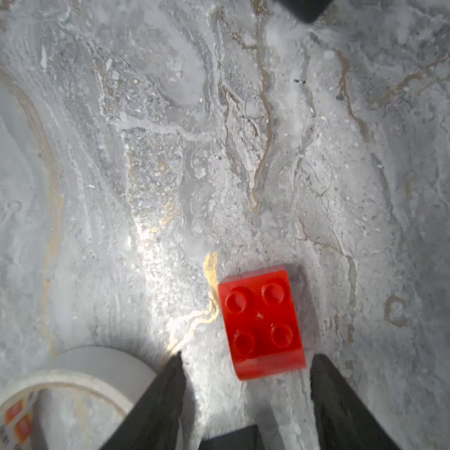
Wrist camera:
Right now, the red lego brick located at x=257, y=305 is 2.6 centimeters from the gripper tips.
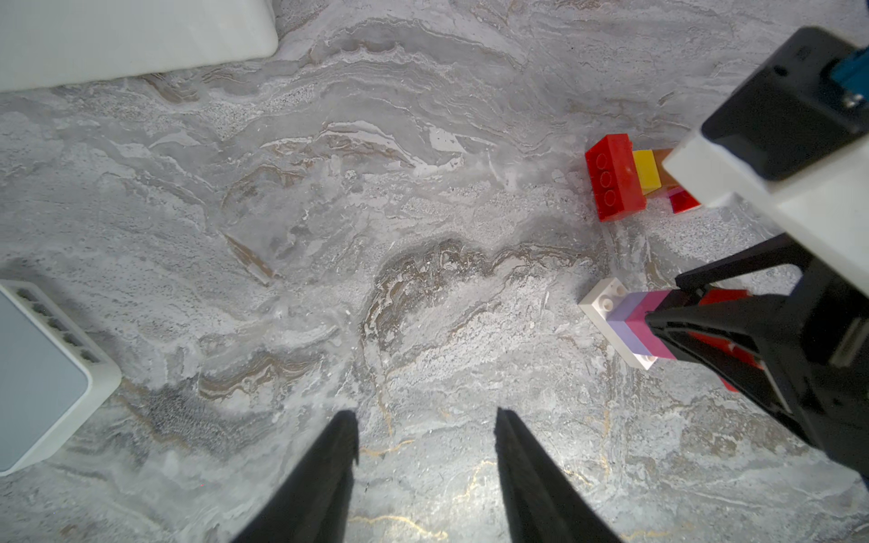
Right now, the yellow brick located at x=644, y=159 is 27.4 centimeters from the gripper tips.
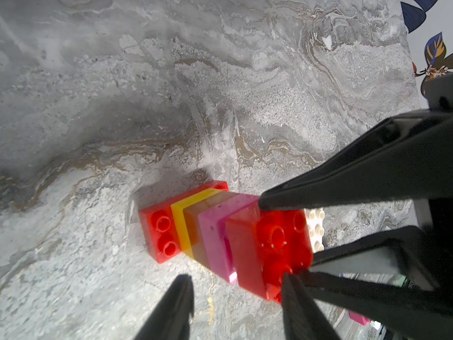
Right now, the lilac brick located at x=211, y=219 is 4.2 centimeters from the gripper tips.
